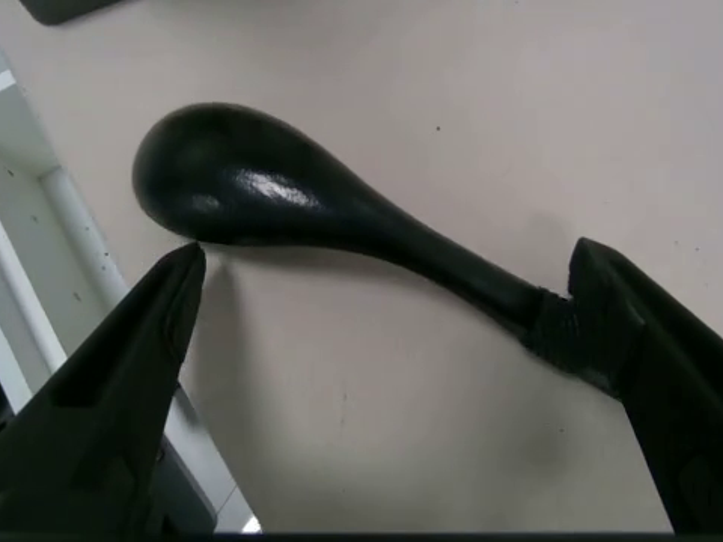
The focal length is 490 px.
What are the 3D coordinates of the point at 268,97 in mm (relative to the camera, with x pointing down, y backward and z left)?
(-52, -146, 28)

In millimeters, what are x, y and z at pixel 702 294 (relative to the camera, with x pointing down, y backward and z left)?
(6, -133, -93)

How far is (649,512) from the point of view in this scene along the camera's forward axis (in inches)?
4.67

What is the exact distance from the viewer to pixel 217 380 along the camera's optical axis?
125 mm

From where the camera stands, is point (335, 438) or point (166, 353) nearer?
point (166, 353)

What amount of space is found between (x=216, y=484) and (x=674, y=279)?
2.091ft

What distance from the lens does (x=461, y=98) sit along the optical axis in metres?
0.15

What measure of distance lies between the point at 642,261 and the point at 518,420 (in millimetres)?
57

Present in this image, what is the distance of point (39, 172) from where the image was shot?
0.58m

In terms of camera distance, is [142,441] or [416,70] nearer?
[142,441]

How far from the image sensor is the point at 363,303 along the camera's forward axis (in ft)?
0.42

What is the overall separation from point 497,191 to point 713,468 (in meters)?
0.09

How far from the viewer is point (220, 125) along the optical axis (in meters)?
0.12

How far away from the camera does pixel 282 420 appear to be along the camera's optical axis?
122 millimetres

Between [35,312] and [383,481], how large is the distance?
41.2 centimetres

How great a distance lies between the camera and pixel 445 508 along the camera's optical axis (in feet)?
0.39
